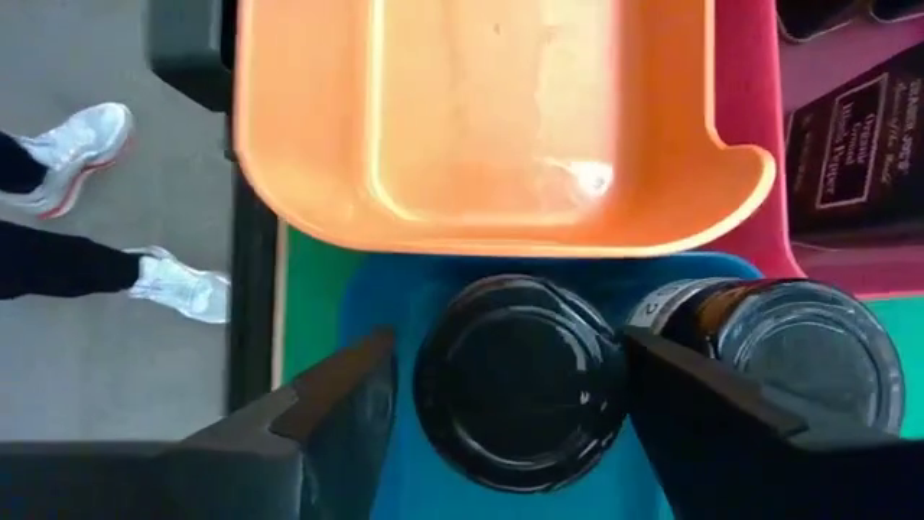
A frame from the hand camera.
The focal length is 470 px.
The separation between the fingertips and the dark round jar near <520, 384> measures 1.7 centimetres.
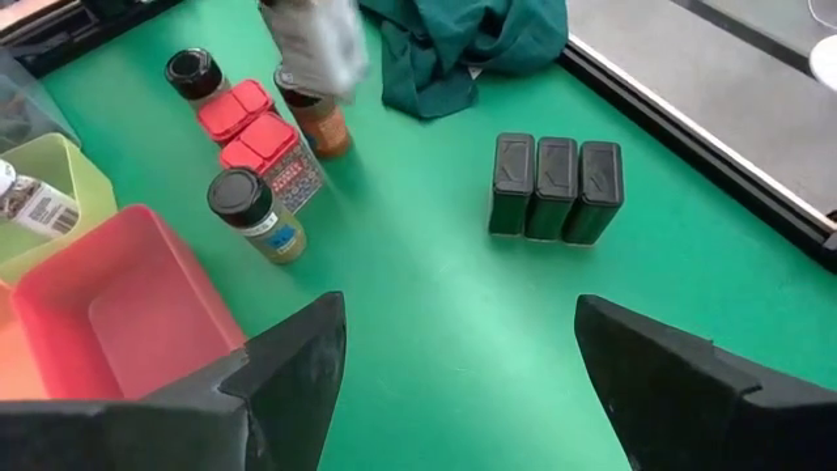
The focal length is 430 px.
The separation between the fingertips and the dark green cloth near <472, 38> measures 40.7 centimetres.
